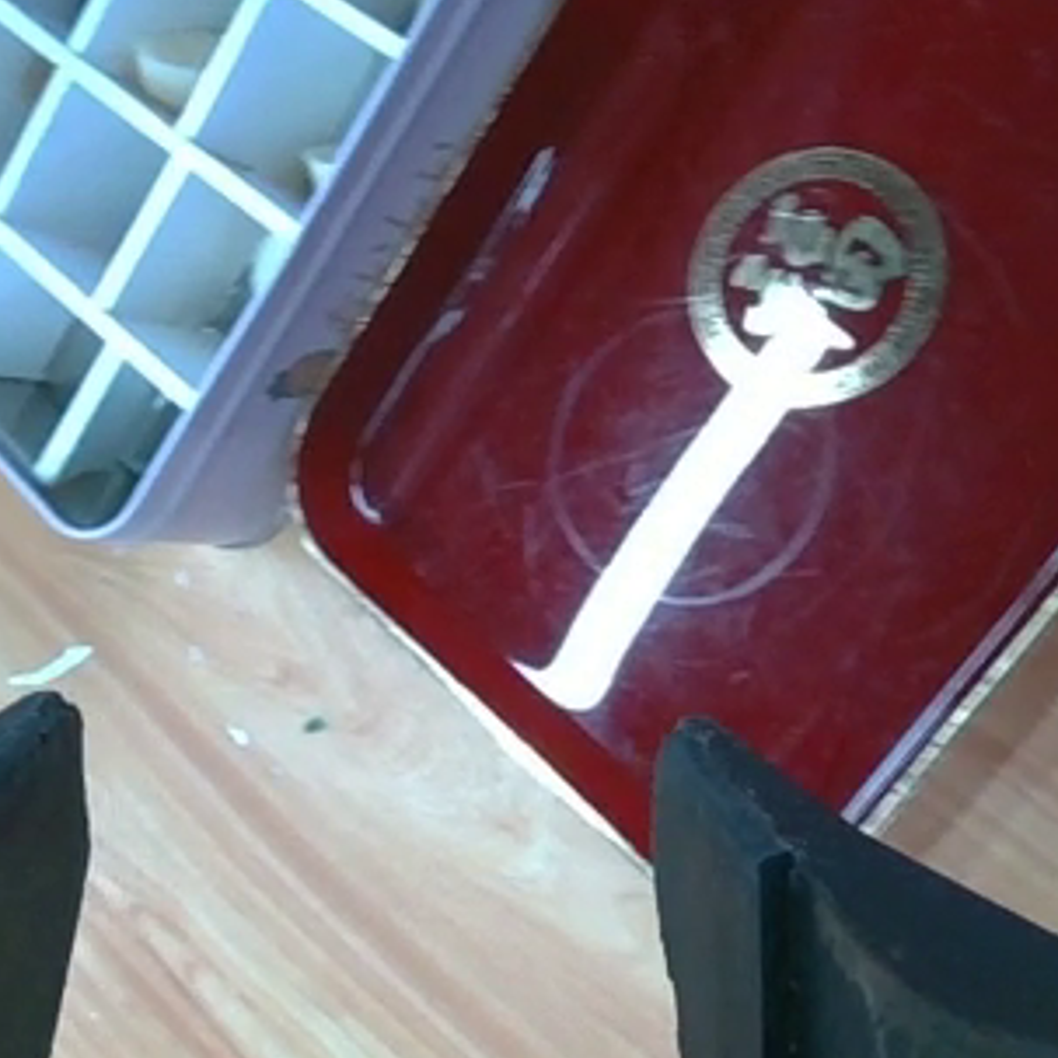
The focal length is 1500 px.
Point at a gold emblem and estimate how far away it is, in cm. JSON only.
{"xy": [815, 270], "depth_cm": 32.3}
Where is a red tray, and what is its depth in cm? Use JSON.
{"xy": [1042, 15], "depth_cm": 30.1}
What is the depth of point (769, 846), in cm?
10.3
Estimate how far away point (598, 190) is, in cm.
35.0
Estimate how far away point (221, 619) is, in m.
0.408
